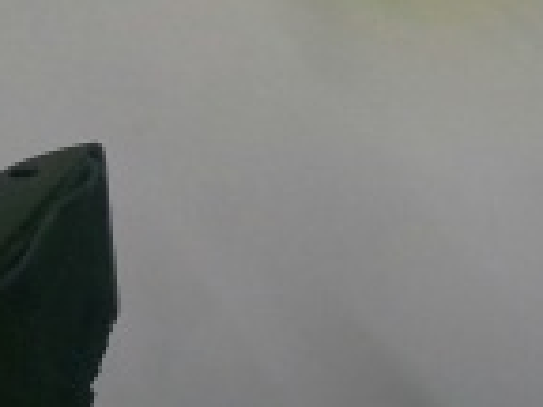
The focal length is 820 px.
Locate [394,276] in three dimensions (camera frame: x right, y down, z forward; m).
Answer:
(0.022, 0.013, 0.147)

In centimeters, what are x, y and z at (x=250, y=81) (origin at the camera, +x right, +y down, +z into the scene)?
(-0.4, -2.6, 17.1)

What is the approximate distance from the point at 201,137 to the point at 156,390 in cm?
5.1

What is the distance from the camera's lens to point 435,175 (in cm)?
16.1

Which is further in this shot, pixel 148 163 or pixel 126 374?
pixel 148 163

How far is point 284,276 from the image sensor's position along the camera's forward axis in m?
0.15

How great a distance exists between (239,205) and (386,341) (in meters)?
0.04

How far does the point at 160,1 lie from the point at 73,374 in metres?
0.11

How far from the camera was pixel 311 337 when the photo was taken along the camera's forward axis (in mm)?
139

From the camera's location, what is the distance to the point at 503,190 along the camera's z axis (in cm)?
15.9

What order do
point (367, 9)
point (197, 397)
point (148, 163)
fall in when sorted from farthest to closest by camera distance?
1. point (367, 9)
2. point (148, 163)
3. point (197, 397)

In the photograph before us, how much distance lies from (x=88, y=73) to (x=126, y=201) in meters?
0.03

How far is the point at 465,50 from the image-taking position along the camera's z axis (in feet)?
0.60

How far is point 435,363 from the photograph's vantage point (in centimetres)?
13.8

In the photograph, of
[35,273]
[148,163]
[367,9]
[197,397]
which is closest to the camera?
[35,273]

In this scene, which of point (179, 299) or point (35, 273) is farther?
point (179, 299)

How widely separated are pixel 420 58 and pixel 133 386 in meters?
0.09

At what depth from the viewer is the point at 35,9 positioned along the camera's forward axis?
0.585ft

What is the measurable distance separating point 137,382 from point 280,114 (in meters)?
0.06

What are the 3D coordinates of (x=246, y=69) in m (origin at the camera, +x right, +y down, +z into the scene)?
(-0.005, -0.028, 0.173)

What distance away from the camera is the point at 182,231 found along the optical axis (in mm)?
150

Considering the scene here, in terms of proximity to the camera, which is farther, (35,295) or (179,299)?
(179,299)

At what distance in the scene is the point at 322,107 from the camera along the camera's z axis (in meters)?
0.17
